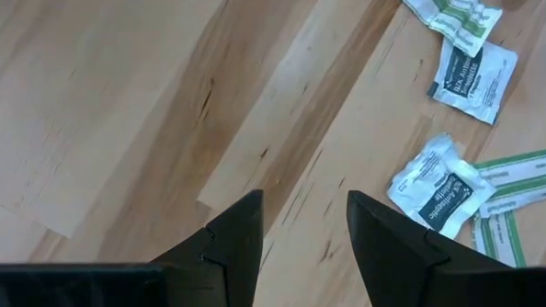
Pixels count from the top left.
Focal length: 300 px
Given pixel (371, 269) and pixel (39, 151), the farther one from the lens is pixel (39, 151).
The segment joining pixel (23, 34) and pixel (318, 222) has a length of seven inches.
Measured in 3D, the distance from pixel (39, 151) to pixel (371, 269) is six inches.
Looking at pixel (423, 116) and pixel (161, 54), the camera sits closer to pixel (161, 54).
Measured point to point, pixel (423, 116) and pixel (374, 176) are two inches apart.
Pixel (374, 176) is at a depth of seven inches.
